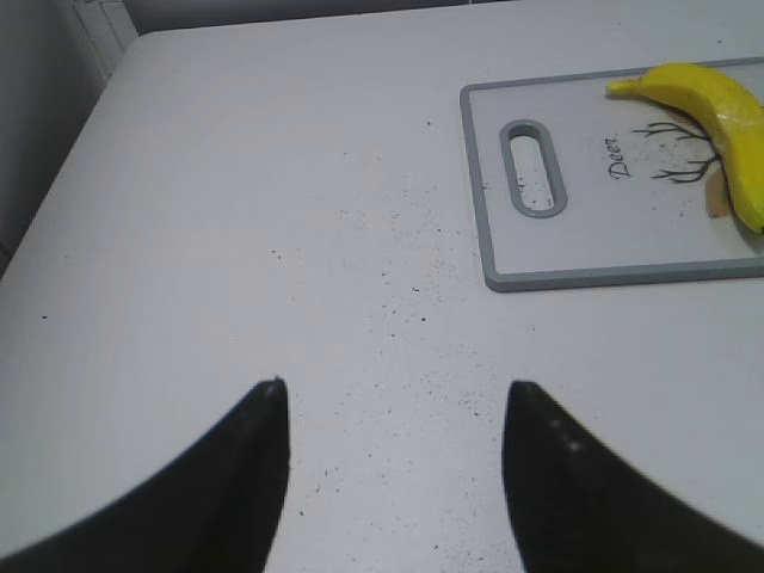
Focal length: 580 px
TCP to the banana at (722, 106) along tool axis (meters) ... 0.35
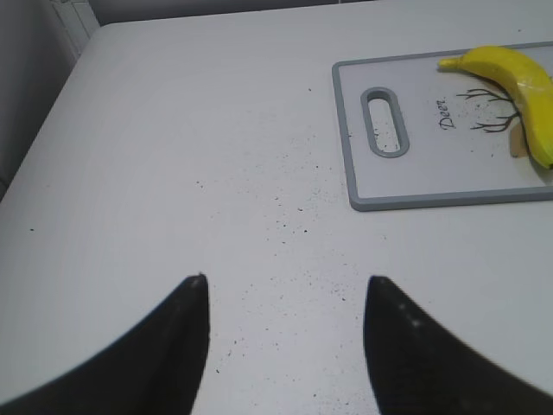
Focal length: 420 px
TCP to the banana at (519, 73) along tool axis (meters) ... 0.35
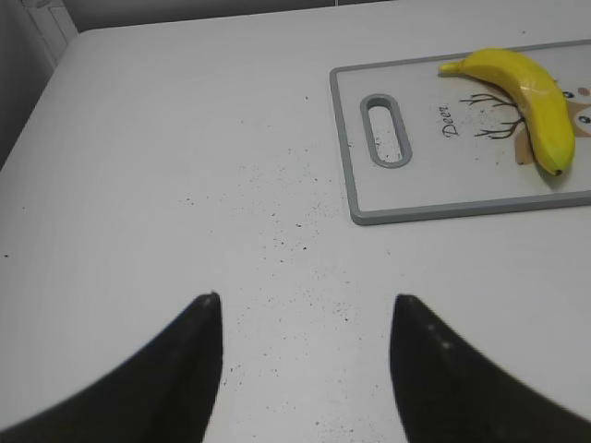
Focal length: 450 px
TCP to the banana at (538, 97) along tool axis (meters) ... 0.34
